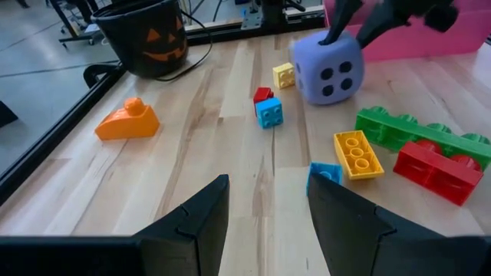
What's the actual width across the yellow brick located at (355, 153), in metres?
Approx. 0.037 metres.
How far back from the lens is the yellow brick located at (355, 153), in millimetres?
Approx. 264 millimetres.
